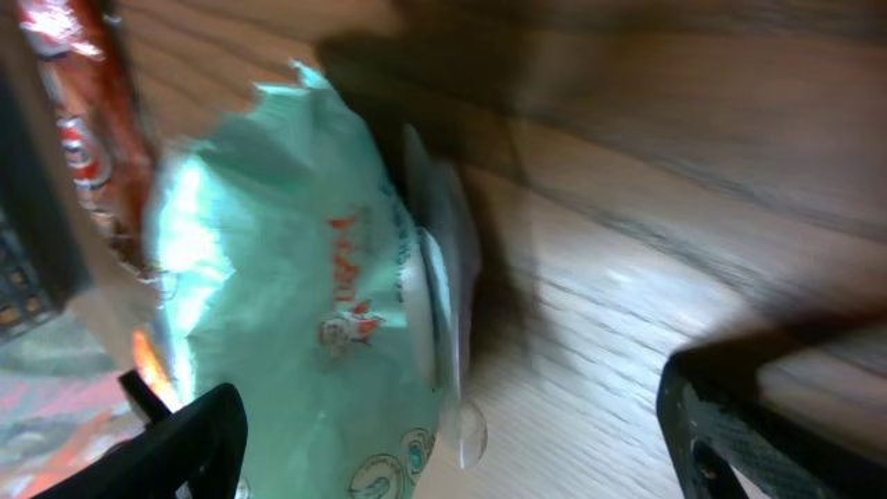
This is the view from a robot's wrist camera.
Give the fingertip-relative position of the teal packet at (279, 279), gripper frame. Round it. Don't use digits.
Three centimetres to the left, then two centimetres up, then one centimetre forward.

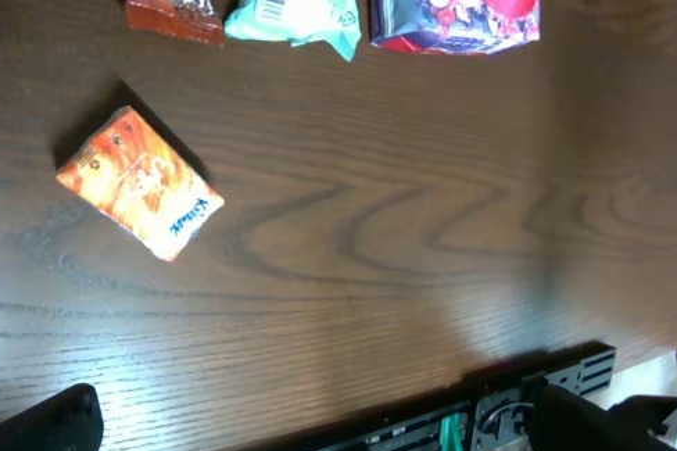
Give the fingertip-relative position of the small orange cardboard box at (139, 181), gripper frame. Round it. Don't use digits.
Nine centimetres to the left, then zero centimetres up, then sixteen centimetres forward.

